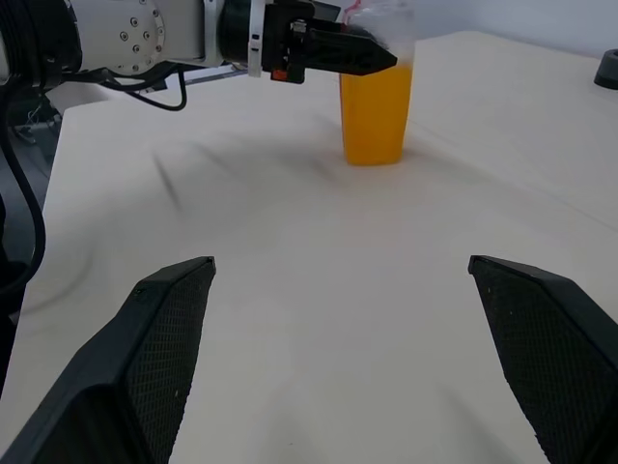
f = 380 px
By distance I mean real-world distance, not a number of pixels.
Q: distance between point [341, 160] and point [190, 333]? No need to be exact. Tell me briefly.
I get 30 centimetres.
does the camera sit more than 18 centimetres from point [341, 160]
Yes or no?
Yes.
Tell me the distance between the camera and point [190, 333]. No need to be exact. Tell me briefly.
Looks like 8 centimetres.
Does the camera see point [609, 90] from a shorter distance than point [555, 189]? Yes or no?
No.
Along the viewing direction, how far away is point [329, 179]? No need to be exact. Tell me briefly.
34 centimetres from the camera.
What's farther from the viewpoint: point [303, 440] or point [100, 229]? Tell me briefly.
point [100, 229]
